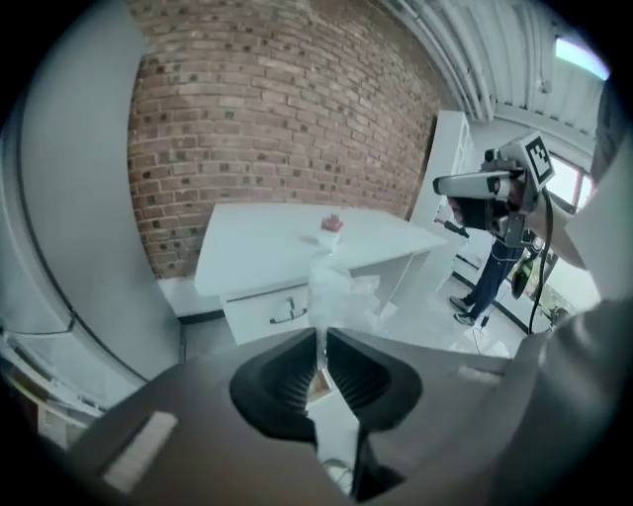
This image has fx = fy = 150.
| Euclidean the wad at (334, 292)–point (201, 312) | 111.1 cm. |
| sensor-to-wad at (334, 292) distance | 11.2 cm. |
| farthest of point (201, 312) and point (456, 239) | Point (456, 239). |
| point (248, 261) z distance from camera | 28.7 cm. |
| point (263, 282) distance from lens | 25.1 cm. |
